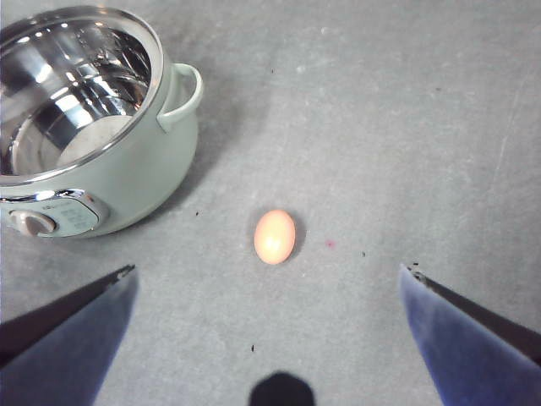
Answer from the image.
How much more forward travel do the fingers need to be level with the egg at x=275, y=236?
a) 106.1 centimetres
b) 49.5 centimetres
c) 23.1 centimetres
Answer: c)
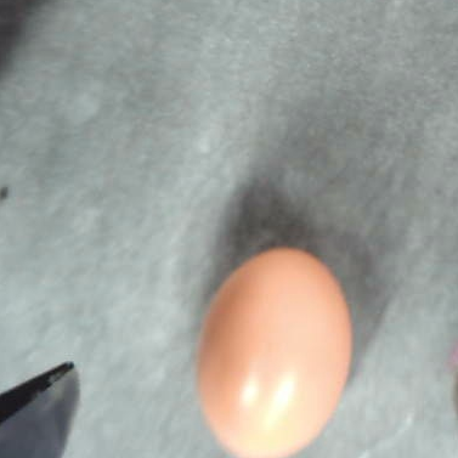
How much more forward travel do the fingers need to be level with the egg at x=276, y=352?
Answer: 1.2 centimetres.
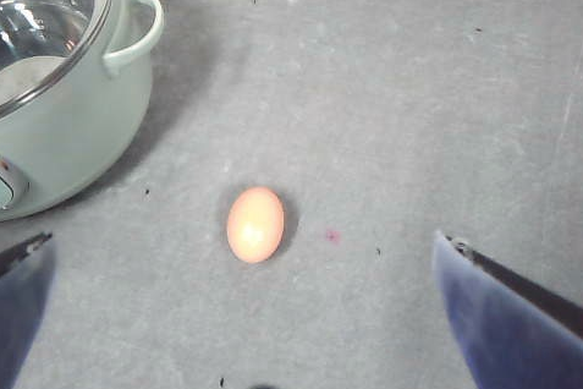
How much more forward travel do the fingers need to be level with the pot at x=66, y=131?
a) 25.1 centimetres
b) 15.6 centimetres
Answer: a)
